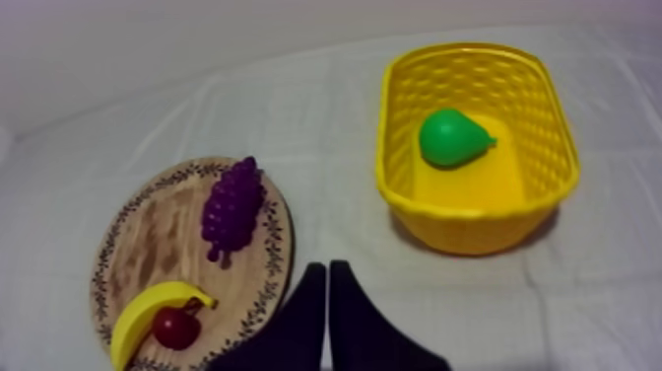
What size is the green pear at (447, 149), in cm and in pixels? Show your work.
True size ≈ 6.8 cm
Edge pixels: (435, 167), (469, 118)
Apparent size = √((469 - 435)² + (167 - 118)²) = 60 px
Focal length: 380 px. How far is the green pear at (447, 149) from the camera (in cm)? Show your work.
Distance from the camera = focal length × true size / apparent size = 380 × 6.8 / 60 = 43.1 cm
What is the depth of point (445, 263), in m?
0.38
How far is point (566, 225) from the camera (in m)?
0.36
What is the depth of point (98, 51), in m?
0.62
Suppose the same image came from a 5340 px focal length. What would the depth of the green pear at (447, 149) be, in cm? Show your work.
Distance from the camera = focal length × true size / apparent size = 5340 × 6.8 / 60 = 605.2 cm
